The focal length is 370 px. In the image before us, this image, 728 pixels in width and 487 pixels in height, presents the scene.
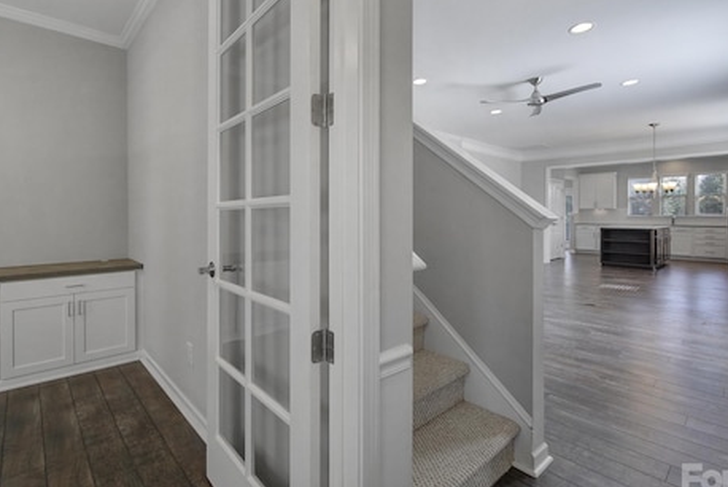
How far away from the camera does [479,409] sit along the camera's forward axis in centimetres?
196

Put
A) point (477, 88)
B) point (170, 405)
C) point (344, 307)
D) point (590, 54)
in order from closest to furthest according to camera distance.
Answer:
point (344, 307), point (170, 405), point (590, 54), point (477, 88)

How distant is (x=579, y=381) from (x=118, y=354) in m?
3.39

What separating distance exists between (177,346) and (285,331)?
55.9 inches

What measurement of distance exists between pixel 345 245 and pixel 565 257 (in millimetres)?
10234

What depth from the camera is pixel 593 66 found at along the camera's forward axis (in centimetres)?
387

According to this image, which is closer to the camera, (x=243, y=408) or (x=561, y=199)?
(x=243, y=408)

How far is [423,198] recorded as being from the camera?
215 cm

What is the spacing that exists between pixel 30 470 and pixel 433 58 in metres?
4.17

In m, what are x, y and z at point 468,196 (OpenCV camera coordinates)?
(0.53, -0.26, 1.94)

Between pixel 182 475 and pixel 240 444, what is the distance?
48cm

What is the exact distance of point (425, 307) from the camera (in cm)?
214

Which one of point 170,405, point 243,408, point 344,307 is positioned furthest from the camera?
point 170,405

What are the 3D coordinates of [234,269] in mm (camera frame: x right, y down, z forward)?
(-535, 100, 1450)

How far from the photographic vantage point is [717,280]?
6948 mm

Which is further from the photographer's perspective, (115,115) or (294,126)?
(115,115)

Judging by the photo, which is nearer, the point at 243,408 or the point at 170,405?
the point at 243,408

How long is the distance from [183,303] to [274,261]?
1.21 m

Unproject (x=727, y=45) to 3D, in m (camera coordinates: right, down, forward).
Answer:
(3.28, -1.83, 3.48)

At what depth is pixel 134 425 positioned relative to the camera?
2018mm

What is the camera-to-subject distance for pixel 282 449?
127 centimetres

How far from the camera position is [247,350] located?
135 centimetres

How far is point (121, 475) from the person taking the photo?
1.65m
